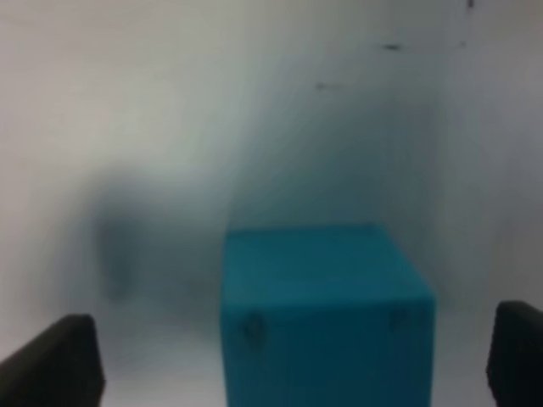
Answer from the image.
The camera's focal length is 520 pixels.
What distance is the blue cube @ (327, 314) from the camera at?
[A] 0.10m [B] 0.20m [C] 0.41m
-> A
